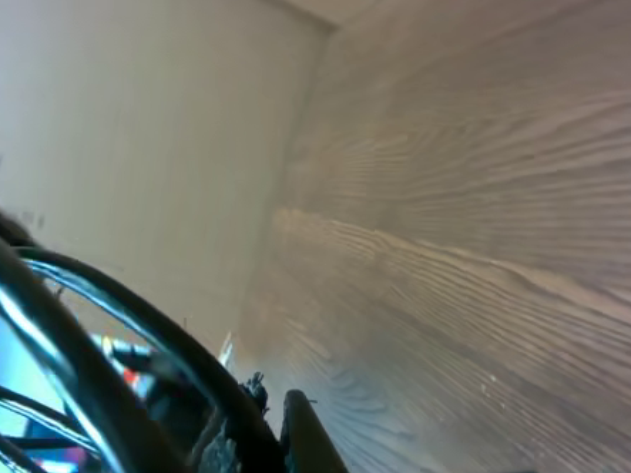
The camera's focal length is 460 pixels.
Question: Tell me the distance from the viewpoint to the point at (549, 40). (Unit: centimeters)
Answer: 39.2 centimeters

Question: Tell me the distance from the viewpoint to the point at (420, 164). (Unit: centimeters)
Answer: 50.7 centimeters

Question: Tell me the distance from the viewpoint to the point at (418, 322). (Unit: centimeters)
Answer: 43.4 centimeters

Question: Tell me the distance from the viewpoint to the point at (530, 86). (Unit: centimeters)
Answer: 39.5 centimeters

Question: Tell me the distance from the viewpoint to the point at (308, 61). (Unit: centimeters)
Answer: 100.5 centimeters

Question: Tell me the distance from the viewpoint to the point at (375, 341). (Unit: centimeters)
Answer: 48.7 centimeters

